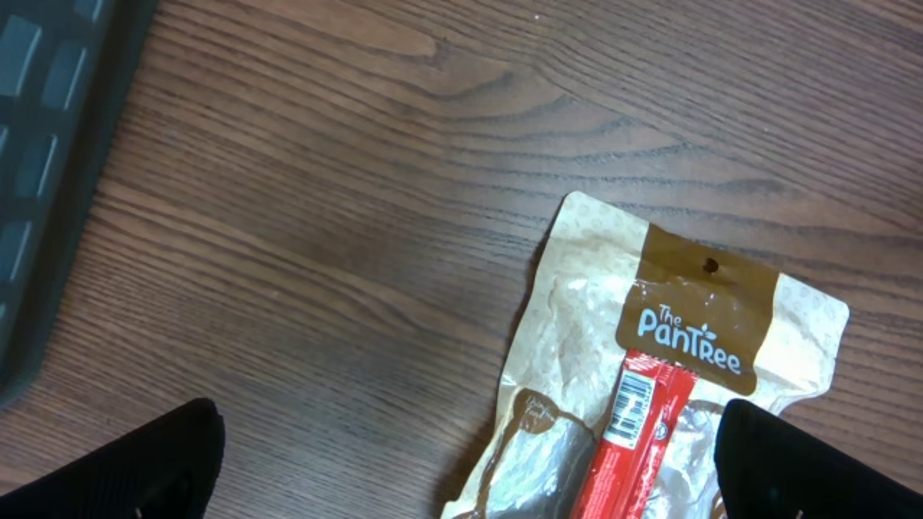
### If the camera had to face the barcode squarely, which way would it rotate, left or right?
Right

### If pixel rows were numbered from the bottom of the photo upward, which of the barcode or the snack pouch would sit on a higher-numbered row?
The snack pouch

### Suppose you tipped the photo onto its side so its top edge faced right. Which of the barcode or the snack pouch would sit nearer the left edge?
The barcode

